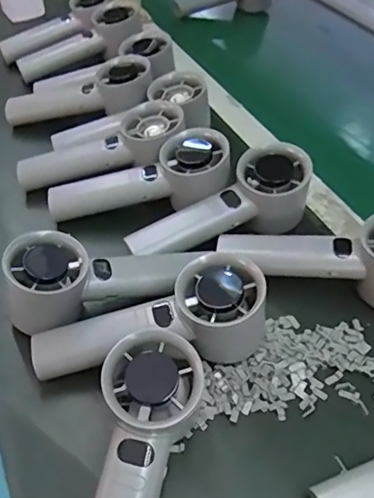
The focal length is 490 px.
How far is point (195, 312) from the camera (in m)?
0.300
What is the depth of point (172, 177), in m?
0.406
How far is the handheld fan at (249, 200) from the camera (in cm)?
40.8
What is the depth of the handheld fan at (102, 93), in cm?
52.2
